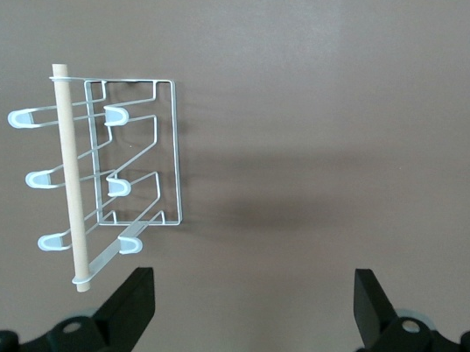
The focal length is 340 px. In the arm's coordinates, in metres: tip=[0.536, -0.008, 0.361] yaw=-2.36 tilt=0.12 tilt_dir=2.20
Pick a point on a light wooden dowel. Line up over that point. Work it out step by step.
Light wooden dowel: pixel (69, 178)
Where the gripper would land: (275, 137)
Gap right in the picture ≈ -0.214 m
Gap up in the picture ≈ -0.008 m
Picture right, in the arm's axes = (cos(yaw), sin(yaw)) = (cos(-2.36), sin(-2.36)) = (-0.710, -0.704)
Picture up, in the arm's axes = (-sin(yaw), cos(yaw)) = (0.704, -0.710)
Move = gap right × picture right + gap up × picture up = -0.214 × (-0.710, -0.704) + (-0.008) × (0.704, -0.710) = (0.146, 0.156) m
Target = tip + move = (0.536, -0.008) + (0.146, 0.156) = (0.682, 0.148) m
Length of the move = √(0.146² + 0.156²) = 0.214 m
Already lined up (within 0.02 m)? 0.214 ≥ 0.02, so no
